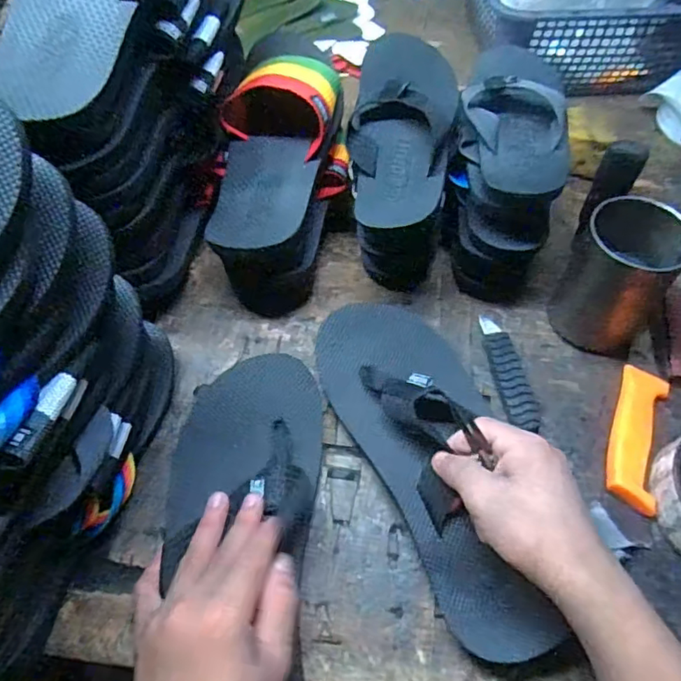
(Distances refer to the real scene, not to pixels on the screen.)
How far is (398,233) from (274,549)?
0.985ft

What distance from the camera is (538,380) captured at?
476mm

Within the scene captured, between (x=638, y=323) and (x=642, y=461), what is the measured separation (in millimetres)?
118

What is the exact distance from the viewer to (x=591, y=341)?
483 millimetres

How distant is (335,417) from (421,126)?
25.0 centimetres

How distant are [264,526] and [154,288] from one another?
0.237m

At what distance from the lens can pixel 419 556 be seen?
0.400m

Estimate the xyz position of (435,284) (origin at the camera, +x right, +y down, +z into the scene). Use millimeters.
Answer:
(90, -54, 527)

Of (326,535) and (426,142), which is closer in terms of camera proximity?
(326,535)

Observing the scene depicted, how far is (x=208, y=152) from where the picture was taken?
483 millimetres

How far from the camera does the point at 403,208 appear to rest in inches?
17.38

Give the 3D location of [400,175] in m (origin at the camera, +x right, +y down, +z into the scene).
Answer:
(0.049, -0.134, 0.449)

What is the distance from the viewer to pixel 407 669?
367mm

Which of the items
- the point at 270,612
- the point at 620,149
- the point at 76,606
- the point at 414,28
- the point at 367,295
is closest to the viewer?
the point at 270,612

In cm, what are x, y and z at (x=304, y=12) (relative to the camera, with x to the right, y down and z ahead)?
(-4.5, -41.2, 69.5)

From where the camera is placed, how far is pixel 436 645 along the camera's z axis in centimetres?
37.6

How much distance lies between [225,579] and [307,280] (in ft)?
0.918

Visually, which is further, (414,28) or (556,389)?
(414,28)

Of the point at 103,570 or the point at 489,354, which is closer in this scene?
the point at 103,570

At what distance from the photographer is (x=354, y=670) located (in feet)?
1.194

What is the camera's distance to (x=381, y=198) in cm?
44.8

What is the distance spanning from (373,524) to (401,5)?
0.740m

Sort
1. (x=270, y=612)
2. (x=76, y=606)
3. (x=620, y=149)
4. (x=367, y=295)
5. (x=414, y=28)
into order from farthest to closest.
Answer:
1. (x=414, y=28)
2. (x=367, y=295)
3. (x=620, y=149)
4. (x=76, y=606)
5. (x=270, y=612)
